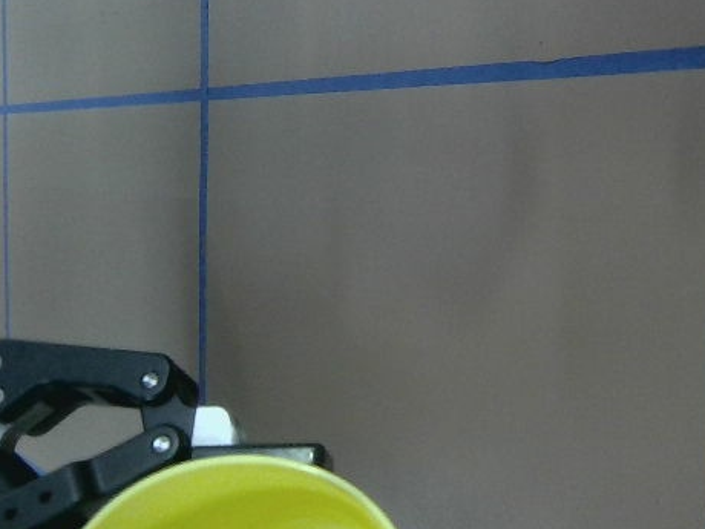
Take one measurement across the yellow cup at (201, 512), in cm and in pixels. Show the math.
Physical size ≈ 7.0 cm
Edges: (100, 512), (380, 512)
Size in pixels = 380 − 100 = 280 px
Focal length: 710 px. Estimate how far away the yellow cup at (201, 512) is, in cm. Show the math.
Depth = focal length × physical size ÷ size in pixels = 710 × 7.0 ÷ 280 = 17.8 cm
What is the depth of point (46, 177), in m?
0.744
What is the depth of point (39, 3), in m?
0.742
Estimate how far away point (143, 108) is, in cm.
61.2
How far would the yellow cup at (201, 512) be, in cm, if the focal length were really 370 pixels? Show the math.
Depth = focal length × physical size ÷ size in pixels = 370 × 7.0 ÷ 280 = 9.2 cm
